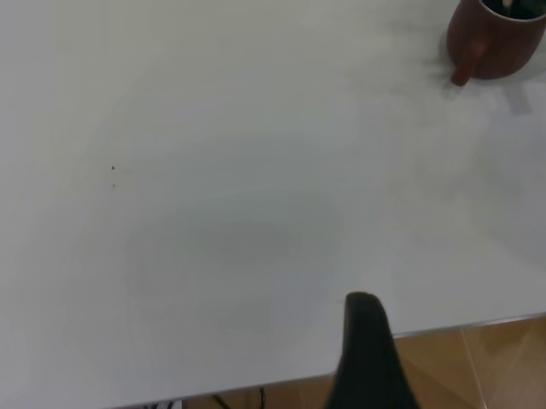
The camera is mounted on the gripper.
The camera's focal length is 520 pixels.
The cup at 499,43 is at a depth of 0.522 m.
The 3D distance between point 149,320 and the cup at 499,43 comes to 0.430 m.
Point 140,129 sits 0.557 m from the camera.
